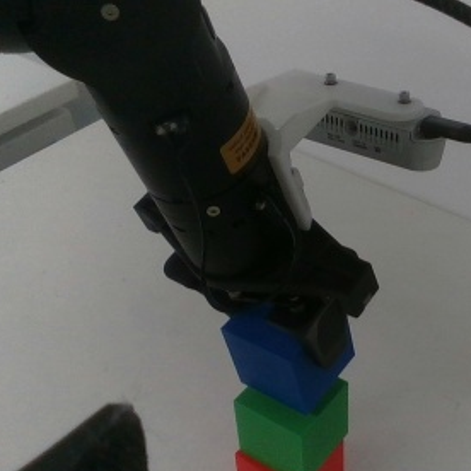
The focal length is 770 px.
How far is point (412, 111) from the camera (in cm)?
35.1
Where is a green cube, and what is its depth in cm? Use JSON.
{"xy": [287, 439], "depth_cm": 44.2}
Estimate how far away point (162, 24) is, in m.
0.25
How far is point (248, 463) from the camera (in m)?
0.48
